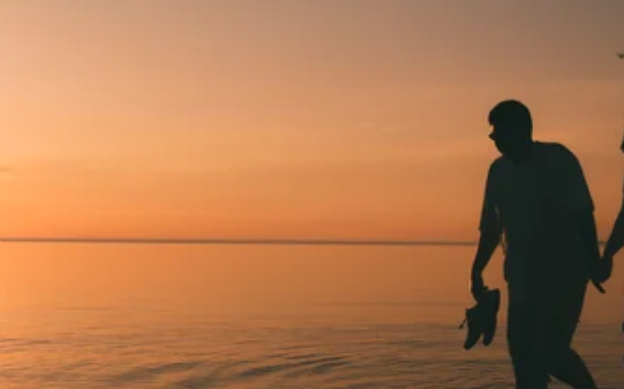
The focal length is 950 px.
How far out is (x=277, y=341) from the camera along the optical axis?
16.3m

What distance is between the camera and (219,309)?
24782mm

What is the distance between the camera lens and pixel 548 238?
22.6 ft

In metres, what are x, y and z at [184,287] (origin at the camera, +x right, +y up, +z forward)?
(-5.10, -3.69, 37.76)

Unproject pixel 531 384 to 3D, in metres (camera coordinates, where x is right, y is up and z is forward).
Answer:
(1.66, -1.43, 7.17)

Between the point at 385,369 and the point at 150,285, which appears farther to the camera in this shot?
the point at 150,285

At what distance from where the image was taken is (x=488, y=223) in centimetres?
736

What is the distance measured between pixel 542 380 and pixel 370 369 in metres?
5.40

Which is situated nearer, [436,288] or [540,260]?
[540,260]

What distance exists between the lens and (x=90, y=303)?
27201 millimetres

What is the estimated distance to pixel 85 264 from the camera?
7323 cm

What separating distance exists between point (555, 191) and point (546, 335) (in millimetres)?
1062

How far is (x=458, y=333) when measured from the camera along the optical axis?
1792cm

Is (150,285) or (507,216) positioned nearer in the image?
(507,216)

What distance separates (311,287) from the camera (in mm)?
38577

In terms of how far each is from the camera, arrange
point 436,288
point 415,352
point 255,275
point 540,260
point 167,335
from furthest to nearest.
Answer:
point 255,275
point 436,288
point 167,335
point 415,352
point 540,260

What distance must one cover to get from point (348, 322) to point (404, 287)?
17.6 meters

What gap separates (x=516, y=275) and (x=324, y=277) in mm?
41682

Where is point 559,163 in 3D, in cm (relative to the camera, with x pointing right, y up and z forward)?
(177, 22, 689)

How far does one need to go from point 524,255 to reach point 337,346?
8751mm

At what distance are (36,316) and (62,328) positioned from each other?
357cm

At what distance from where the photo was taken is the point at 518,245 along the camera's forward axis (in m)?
7.00

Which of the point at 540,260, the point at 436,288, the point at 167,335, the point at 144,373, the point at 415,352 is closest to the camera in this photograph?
the point at 540,260
